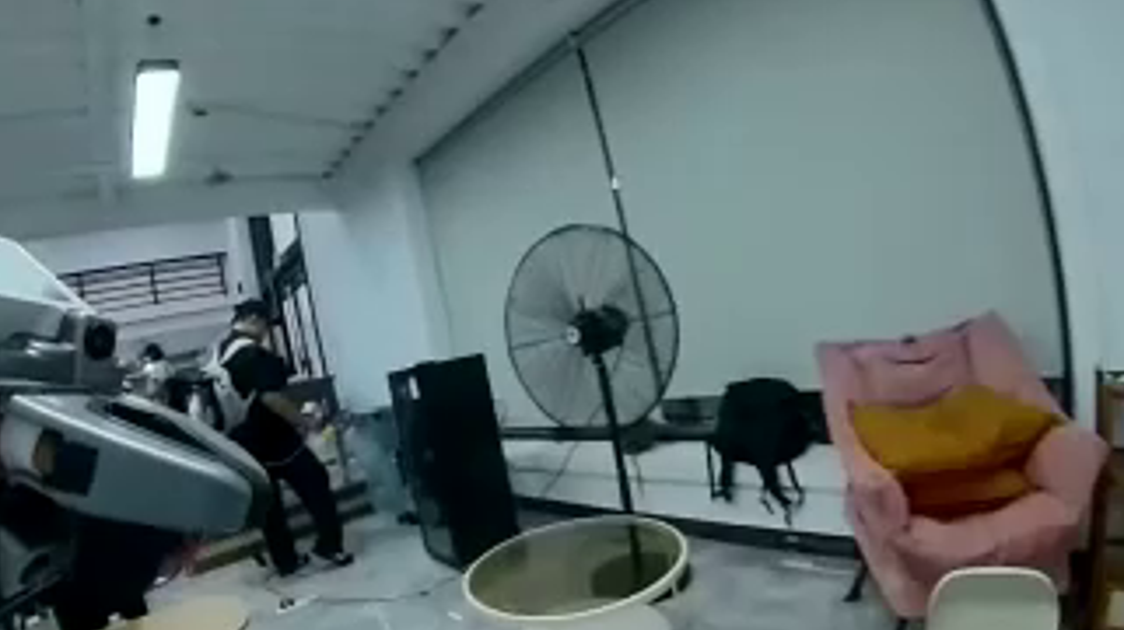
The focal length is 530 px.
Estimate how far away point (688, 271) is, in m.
2.296
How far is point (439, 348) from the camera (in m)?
3.782
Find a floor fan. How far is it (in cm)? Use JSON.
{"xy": [593, 330], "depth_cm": 190.2}
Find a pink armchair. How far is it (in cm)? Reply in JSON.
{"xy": [894, 372], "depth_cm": 143.3}
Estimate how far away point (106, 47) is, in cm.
180.8
